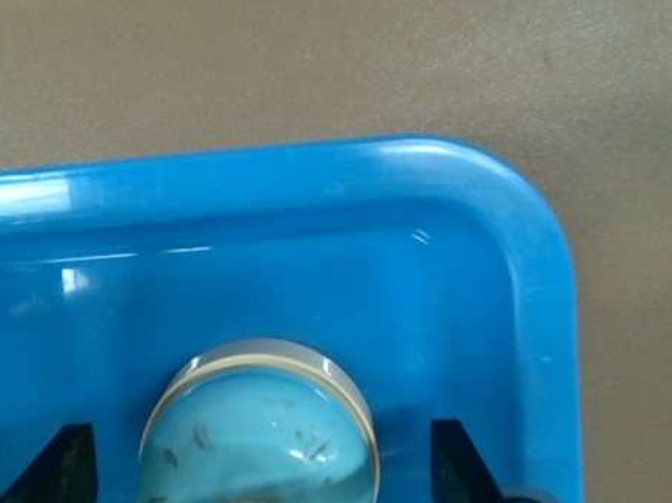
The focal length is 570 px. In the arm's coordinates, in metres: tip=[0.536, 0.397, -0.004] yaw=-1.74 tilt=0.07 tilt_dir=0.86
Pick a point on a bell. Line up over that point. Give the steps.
Bell: at (258, 455)
Spot straight below the gripper: (262, 431)
Gap right in the image: about 0.003 m
Gap up in the image: about 0.012 m, ignoring height (the point only appears below the landing spot because of the viewpoint)
Image right, in the arm's axes = (cos(yaw), sin(yaw)) = (cos(-1.74), sin(-1.74)) = (-0.168, -0.986)
Image up, in the arm's axes = (-sin(yaw), cos(yaw)) = (0.986, -0.168)
Move = gap right * image right + gap up * image up = 0.003 * (-0.168, -0.986) + 0.012 * (0.986, -0.168) = (0.011, -0.005) m
Target = tip + move = (0.536, 0.397) + (0.011, -0.005) = (0.547, 0.392) m
Distance to move = sqrt(0.011^2 + (-0.005)^2) = 0.012 m
Lined up to begin with (within 0.02 m)? 0.012 < 0.02, so yes
